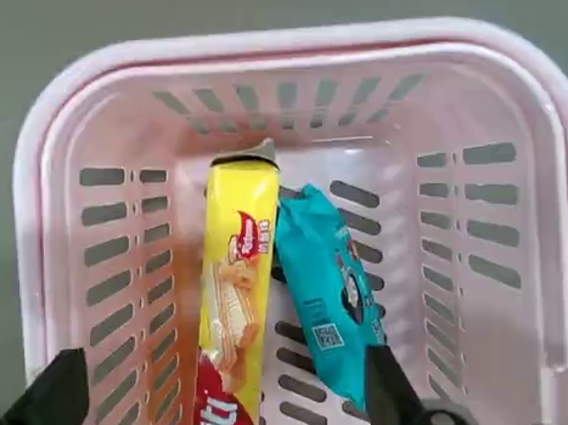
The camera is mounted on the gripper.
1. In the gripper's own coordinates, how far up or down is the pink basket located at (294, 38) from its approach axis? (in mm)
up 103 mm
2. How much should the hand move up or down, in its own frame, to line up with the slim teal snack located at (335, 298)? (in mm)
down 20 mm
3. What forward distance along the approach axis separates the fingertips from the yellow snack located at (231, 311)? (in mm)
approx. 61 mm
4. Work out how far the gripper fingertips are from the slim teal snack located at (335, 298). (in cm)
approx. 12 cm
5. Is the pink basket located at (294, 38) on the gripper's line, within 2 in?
nope
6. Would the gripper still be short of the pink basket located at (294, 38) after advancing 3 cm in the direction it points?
nope
